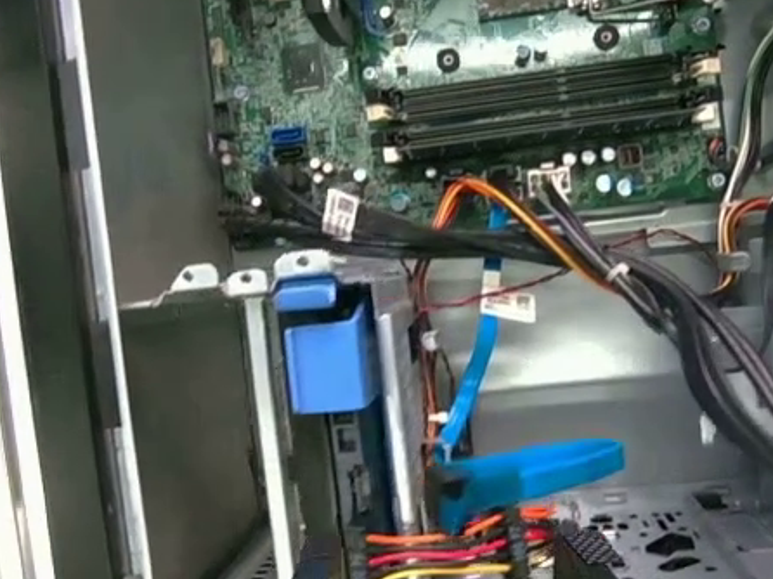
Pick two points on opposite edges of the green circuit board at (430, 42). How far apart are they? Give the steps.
Real size ≈ 24.3 cm
Edges: (209, 57), (713, 25)
Size in the image = √((713 - 209)² + (57 - 25)²) = 505 px
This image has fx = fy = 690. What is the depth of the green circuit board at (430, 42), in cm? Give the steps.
Depth = focal length × real size / size in the image = 690 × 24.3 / 505 = 33.2 cm
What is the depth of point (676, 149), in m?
0.323
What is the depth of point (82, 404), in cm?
19.7
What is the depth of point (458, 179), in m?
0.311
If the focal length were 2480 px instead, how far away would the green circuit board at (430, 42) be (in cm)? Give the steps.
Depth = focal length × real size / size in the image = 2480 × 24.3 / 505 = 119.3 cm
